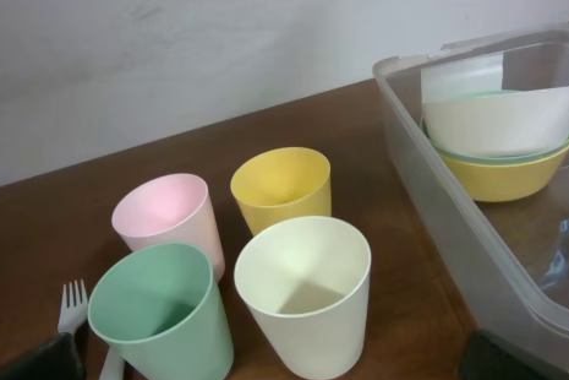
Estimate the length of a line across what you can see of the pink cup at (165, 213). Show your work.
Physical span: about 8.0 cm
Edges: (123, 198), (216, 231)
Span in the image = sqrt((216 - 123)^2 + (231 - 198)^2) = 99 px
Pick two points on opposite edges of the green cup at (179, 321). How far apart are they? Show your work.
Physical span: about 10.1 cm
Edges: (117, 264), (230, 367)
Span in the image = sqrt((230 - 117)^2 + (367 - 264)^2) = 153 px
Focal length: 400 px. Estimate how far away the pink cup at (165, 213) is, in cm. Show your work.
Depth = focal length * physical span / span in the image = 400 * 8.0 / 99 = 32.3 cm
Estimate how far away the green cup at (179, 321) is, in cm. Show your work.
Depth = focal length * physical span / span in the image = 400 * 10.1 / 153 = 26.4 cm
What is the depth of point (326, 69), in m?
0.59
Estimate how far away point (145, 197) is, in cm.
32.8
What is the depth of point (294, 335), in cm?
20.9
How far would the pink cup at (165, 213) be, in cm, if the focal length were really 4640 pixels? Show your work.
Depth = focal length * physical span / span in the image = 4640 * 8.0 / 99 = 374.9 cm
